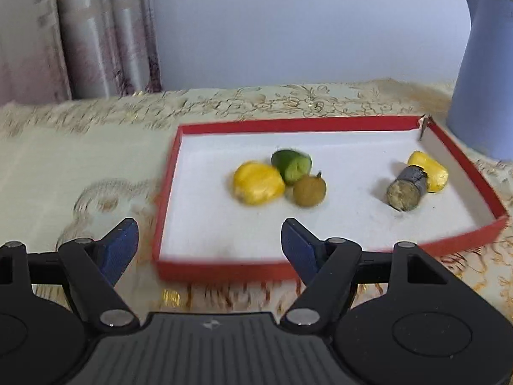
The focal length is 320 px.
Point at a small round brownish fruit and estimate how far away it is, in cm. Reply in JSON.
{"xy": [311, 188], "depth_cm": 26.4}
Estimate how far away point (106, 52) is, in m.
0.81
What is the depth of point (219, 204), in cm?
28.6
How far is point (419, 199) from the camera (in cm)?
23.8
